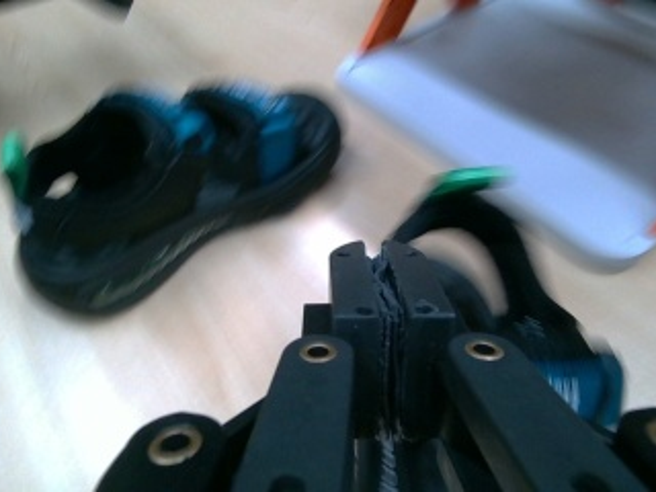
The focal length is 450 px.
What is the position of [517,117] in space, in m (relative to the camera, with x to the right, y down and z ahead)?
(0.129, -0.087, 0.299)

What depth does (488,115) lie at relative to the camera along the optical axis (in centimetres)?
30.1

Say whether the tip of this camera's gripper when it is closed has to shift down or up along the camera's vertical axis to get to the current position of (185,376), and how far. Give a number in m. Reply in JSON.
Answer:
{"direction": "down", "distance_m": 0.053}

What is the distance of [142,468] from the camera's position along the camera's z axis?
2.04 inches

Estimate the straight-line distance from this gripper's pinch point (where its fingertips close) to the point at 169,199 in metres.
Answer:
0.14

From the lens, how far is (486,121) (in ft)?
0.97

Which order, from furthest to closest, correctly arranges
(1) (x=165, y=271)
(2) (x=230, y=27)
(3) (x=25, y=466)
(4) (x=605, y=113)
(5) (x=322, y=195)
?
(2) (x=230, y=27) → (4) (x=605, y=113) → (5) (x=322, y=195) → (1) (x=165, y=271) → (3) (x=25, y=466)

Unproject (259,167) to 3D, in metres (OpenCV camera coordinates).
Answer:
(-0.037, -0.043, 0.243)

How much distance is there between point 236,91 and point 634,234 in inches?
9.01

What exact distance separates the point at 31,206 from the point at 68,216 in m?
0.01

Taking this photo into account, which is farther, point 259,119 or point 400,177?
point 400,177

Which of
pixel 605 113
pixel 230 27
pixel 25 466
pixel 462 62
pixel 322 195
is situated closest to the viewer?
pixel 25 466

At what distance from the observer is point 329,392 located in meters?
0.06

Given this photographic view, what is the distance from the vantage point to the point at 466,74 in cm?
33.0

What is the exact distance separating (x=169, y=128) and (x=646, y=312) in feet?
0.81

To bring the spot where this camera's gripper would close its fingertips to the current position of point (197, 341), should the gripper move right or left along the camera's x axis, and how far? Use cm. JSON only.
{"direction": "left", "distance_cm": 7.5}

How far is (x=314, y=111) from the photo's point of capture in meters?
0.27

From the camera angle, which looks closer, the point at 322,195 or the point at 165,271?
the point at 165,271

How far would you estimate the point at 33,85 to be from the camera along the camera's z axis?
358mm

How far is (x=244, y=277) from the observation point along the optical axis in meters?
0.24

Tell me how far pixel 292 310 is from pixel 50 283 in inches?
4.54

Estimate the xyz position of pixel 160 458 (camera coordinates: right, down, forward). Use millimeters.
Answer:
(-20, 26, 54)

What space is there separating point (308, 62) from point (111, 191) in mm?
195

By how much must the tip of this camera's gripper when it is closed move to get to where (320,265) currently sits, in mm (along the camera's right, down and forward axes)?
(-15, 2, 132)

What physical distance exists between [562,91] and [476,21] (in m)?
0.11

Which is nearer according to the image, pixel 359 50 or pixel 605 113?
pixel 605 113

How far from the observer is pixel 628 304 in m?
0.22
